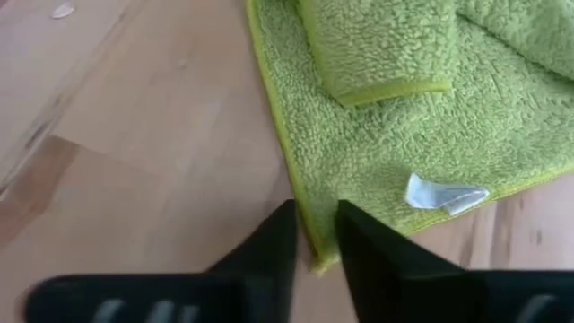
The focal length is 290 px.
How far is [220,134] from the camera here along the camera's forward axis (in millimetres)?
113

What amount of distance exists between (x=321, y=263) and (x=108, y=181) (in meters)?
0.080

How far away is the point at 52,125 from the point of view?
4.03 inches

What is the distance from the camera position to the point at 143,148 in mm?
106

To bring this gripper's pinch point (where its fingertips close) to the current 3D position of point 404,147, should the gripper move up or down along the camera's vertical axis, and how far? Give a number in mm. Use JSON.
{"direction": "up", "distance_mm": 24}

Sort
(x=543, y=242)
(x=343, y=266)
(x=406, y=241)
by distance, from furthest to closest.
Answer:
(x=543, y=242) → (x=343, y=266) → (x=406, y=241)

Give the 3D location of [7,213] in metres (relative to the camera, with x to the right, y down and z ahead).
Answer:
(-0.091, 0.017, 0.093)

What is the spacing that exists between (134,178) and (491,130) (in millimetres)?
142

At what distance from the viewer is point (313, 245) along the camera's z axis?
0.342ft

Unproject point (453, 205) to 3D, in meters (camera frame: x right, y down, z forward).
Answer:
(0.063, 0.017, 0.112)

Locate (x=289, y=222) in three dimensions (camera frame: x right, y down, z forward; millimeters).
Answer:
(0, 18, 85)

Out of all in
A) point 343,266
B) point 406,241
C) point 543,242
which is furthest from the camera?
point 543,242

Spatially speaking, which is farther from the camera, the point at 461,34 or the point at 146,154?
the point at 461,34

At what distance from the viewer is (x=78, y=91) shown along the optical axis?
0.107 m

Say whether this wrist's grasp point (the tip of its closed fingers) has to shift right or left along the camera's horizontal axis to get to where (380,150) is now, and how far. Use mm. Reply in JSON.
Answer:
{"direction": "right", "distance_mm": 25}

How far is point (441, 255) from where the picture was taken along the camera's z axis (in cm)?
11.3

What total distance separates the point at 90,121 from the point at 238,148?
54 millimetres

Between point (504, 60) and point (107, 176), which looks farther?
point (504, 60)

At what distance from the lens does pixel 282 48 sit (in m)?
0.122

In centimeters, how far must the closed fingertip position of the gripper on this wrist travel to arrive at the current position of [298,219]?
0.9

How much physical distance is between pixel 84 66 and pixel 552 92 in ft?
0.639

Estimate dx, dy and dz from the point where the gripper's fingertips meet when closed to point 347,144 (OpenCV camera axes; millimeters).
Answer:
(11, -25, 4)

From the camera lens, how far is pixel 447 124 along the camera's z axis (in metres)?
0.120

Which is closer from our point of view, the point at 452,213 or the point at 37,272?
the point at 37,272

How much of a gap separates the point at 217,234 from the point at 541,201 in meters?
0.138

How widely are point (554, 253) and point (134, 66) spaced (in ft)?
0.620

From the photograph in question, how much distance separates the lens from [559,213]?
5.00 inches
